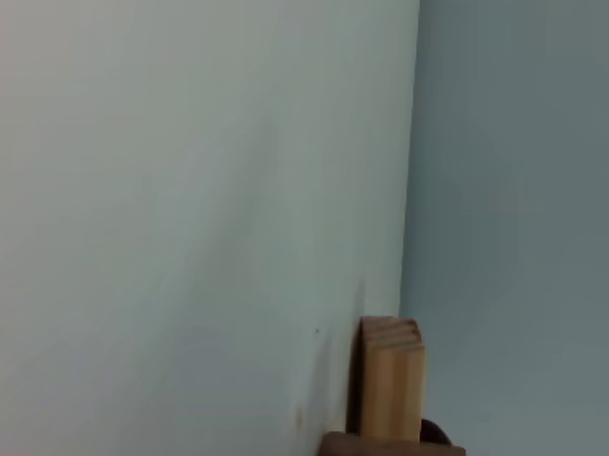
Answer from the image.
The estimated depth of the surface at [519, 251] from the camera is 501 mm.
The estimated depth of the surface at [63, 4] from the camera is 62 mm.
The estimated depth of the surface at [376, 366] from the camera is 257 mm.
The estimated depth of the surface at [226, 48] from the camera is 104 mm.
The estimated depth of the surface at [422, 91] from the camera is 482 mm.
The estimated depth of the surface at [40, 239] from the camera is 61 mm.
